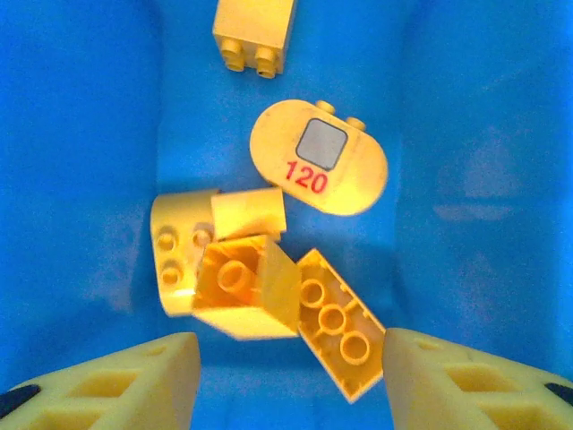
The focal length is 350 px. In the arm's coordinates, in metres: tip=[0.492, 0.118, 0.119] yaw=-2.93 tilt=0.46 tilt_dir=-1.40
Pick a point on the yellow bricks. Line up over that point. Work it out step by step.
Yellow bricks: pixel (237, 279)
Spot straight below the gripper: (288, 297)
Offset right in the picture ≈ -0.019 m
Offset up in the picture ≈ 0.013 m
Picture right, in the arm's axes = (cos(yaw), sin(yaw)) = (cos(-2.93), sin(-2.93)) = (-0.978, -0.210)
Picture up, in the arm's axes = (-sin(yaw), cos(yaw)) = (0.210, -0.978)
Move = offset right × picture right + offset up × picture up = -0.019 × (-0.978, -0.210) + 0.013 × (0.210, -0.978) = (0.021, -0.009) m
Target = tip + move = (0.492, 0.118) + (0.021, -0.009) = (0.513, 0.109) m
Length of the move = √(0.021² + (-0.009)²) = 0.023 m
Lined up before the move (within 0.02 m)? 0.023 ≥ 0.02, so no
